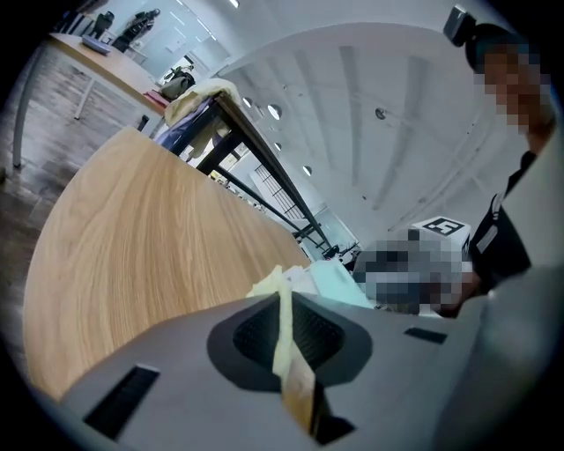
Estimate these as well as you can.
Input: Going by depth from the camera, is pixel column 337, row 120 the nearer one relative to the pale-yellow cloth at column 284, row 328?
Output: nope
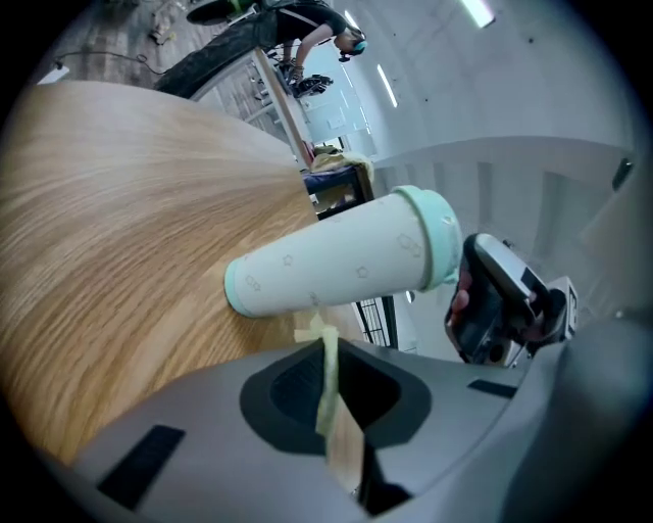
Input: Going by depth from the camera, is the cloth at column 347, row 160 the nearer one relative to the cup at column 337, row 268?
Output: nope
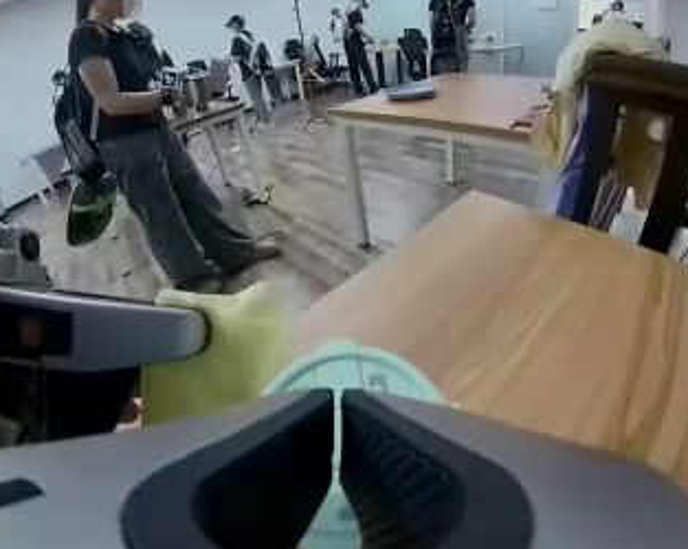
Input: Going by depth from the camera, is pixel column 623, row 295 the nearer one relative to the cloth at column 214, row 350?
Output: nope
